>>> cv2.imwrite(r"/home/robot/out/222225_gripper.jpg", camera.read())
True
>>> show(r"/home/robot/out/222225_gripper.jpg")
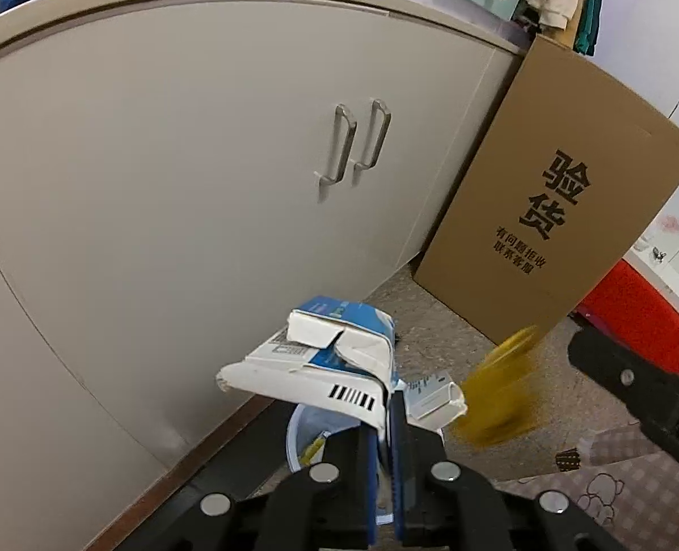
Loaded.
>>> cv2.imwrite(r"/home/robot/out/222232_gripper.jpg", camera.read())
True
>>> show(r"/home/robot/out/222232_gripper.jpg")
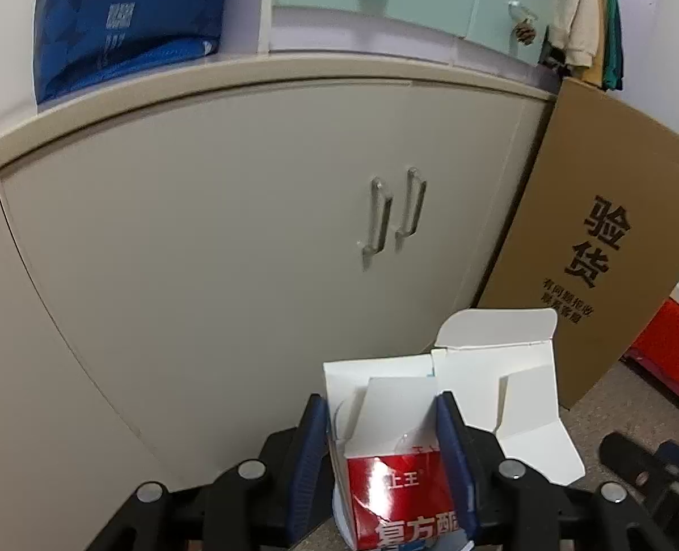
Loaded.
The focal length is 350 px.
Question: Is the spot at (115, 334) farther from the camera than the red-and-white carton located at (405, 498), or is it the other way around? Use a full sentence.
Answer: Of the spot at (115, 334) and the red-and-white carton located at (405, 498), the camera is farther from the spot at (115, 334).

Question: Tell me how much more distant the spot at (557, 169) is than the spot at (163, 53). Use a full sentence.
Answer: Depth-wise, the spot at (557, 169) exceeds the spot at (163, 53) by 38.5cm.

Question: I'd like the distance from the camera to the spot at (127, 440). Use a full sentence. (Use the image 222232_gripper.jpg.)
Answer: The range from the camera to the spot at (127, 440) is 29.8cm.

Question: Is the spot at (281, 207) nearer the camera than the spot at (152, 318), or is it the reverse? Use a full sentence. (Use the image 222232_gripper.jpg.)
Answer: Weighing the spot at (281, 207) against the spot at (152, 318) for camera distance, the nearer is the spot at (152, 318).

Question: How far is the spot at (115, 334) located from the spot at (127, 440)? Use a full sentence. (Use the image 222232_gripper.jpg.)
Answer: From the spot at (115, 334) to the spot at (127, 440) it is 14.9cm.

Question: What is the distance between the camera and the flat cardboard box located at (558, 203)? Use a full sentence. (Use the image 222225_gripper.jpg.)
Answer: The distance from the camera to the flat cardboard box located at (558, 203) is 68.9cm.

